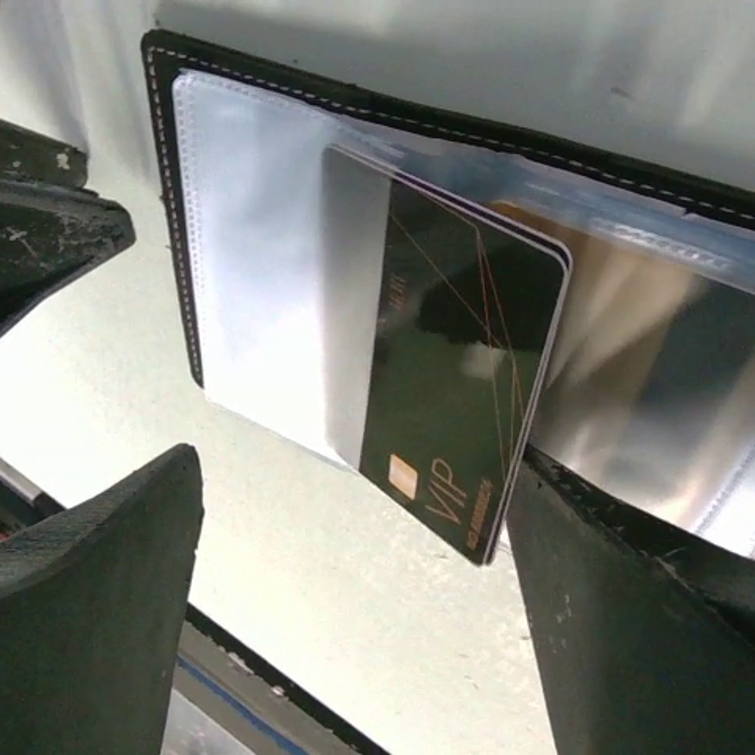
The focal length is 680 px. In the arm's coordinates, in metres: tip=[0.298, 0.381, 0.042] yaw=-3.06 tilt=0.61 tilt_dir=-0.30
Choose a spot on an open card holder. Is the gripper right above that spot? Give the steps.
Open card holder: at (257, 236)
Spot straight below the gripper: (385, 422)
Offset right in the image ~ -0.037 m
Offset up in the image ~ 0.035 m
Image right, in the arm's axes = (cos(yaw), sin(yaw)) = (cos(-3.06), sin(-3.06)) = (-0.997, -0.082)
Image up, in the arm's axes = (-sin(yaw), cos(yaw)) = (0.082, -0.997)
Move = offset right * image right + offset up * image up = -0.037 * (-0.997, -0.082) + 0.035 * (0.082, -0.997) = (0.040, -0.032) m
New position = tip + move = (0.298, 0.381) + (0.040, -0.032) = (0.338, 0.349) m
Distance to move = sqrt(0.040**2 + (-0.032)**2) = 0.051 m
Lined up (within 0.02 m)? 0.051 >= 0.02, so no
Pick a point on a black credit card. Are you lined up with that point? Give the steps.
Black credit card: at (453, 362)
Spot straight below the gripper: (385, 422)
Offset right in the image ~ 0.016 m
Offset up in the image ~ 0.025 m
Image right, in the arm's axes = (cos(yaw), sin(yaw)) = (cos(-3.06), sin(-3.06)) = (-0.997, -0.082)
Image up, in the arm's axes = (-sin(yaw), cos(yaw)) = (0.082, -0.997)
Move = offset right * image right + offset up * image up = 0.016 * (-0.997, -0.082) + 0.025 * (0.082, -0.997) = (-0.014, -0.026) m
New position = tip + move = (0.298, 0.381) + (-0.014, -0.026) = (0.284, 0.355) m
Distance to move = sqrt((-0.014)**2 + (-0.026)**2) = 0.030 m
Lined up (within 0.02 m)? 0.030 >= 0.02, so no
